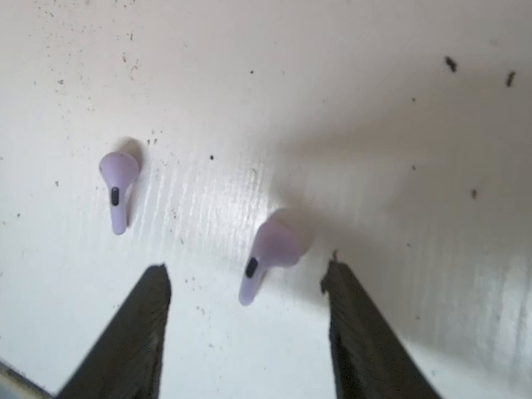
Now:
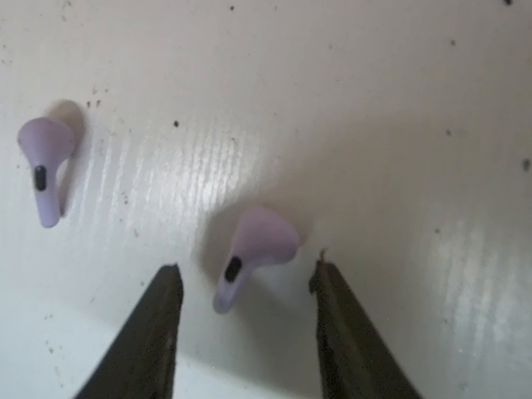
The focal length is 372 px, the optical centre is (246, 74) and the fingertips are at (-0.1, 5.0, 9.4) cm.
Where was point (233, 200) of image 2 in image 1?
[254, 216]
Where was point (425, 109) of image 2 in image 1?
[396, 149]
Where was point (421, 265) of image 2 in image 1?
[398, 272]
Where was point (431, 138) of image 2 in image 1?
[401, 172]
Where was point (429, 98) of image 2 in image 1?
[398, 141]
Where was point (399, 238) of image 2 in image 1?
[380, 250]
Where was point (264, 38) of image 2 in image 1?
[275, 95]
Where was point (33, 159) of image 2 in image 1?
[110, 182]
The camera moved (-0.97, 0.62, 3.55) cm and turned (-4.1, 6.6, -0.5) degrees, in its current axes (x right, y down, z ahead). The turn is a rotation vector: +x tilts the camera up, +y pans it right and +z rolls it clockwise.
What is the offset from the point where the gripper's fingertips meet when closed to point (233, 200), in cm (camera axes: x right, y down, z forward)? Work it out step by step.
Same point in image 1: (254, 216)
Lens distortion: small
Corrected for the turn = (254, 216) rotated by (4.1, -6.6, 0.5) degrees = (210, 187)
Shift in x = 210 - 233 = -23 px
Pixels from centre = 210 - 246 = -36 px
Depth = (focal length · move right - pixels from centre · move ahead) / shift = (372 · (-0.97) - (-36) · 3.55) / (-23) = (-360.84 - (-127.8)) / (-23) = -233.04 / (-23) = 10.1 cm
Right of the camera ≈ -0.3 cm
Down from the camera ≈ 3.2 cm
Offset = (right, down, depth) - fingertips = (-0.3, 3.2, 10.1) - (-0.1, 5.0, 9.4) = (-0.2, -1.8, 0.7) cm
Between the fingers? maybe
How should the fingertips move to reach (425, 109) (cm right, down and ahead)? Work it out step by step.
Same point in image 1: (396, 149)
Lens distortion: small
Corrected for the turn = (396, 149) rotated by (4.1, -6.6, 0.5) degrees = (346, 120)
Shift in x = 346 - 425 = -79 px
Pixels from centre = 346 - 246 = 100 px
Depth = (focal length · move right - pixels from centre · move ahead) / shift = (372 · (-0.97) - 100 · 3.55) / (-79) = (-360.84 - 355) / (-79) = -715.84 / (-79) = 9.1 cm
Right of the camera = (x - centre x) · depth / focal length = (425 - 246) · 9.1 / 372 = 4.4 cm
Down from the camera = (y - centre y) · depth / focal length = (109 - 74) · 9.1 / 372 = 0.9 cm
Offset = (right, down, depth) - fingertips = (4.4, 0.9, 9.1) - (-0.1, 5.0, 9.4) = (4.5, -4.1, -0.3) cm
Between the fingers? no
